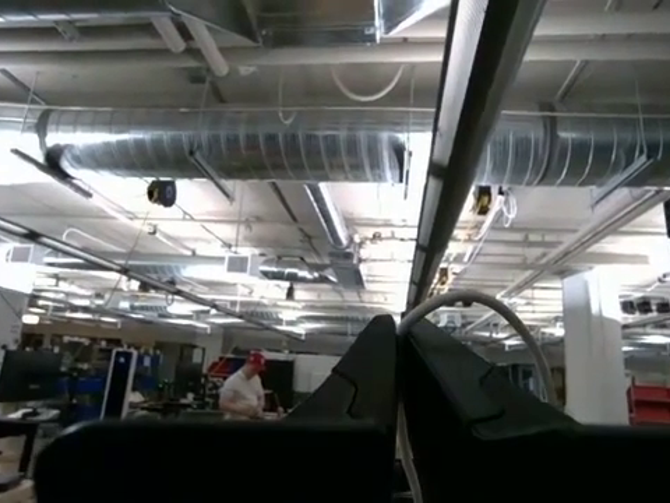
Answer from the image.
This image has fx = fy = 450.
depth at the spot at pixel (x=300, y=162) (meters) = 2.95
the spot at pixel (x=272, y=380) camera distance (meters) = 5.37
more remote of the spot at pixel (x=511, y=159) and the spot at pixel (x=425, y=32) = spot at pixel (x=511, y=159)
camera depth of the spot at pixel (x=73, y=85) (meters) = 3.09
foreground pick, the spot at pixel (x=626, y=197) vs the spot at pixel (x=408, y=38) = spot at pixel (x=408, y=38)
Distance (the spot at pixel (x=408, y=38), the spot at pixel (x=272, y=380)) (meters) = 4.23
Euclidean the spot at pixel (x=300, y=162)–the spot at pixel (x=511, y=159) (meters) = 1.32
